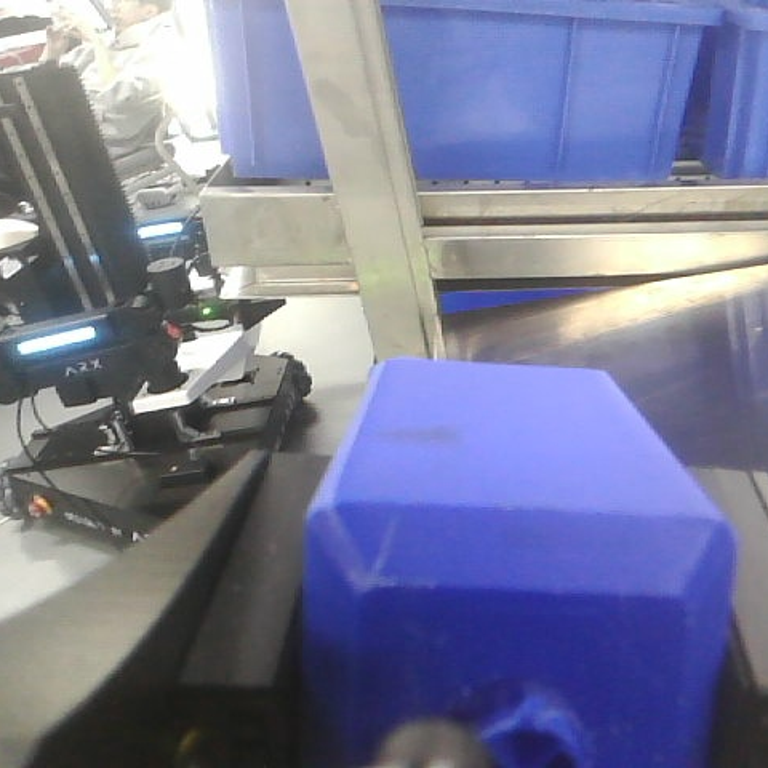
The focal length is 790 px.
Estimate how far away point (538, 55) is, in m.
0.718
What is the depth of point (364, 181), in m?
0.633
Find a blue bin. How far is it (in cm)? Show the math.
Location: (519, 567)
Opposite edges: (306, 562), (733, 566)
Apparent size = sqrt((733 - 306)^2 + (566 - 562)^2) = 427 px
True size ≈ 4.0 cm
Depth = focal length * true size / apparent size = 790 * 4.0 / 427 = 7.4 cm
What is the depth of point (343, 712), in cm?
7.4
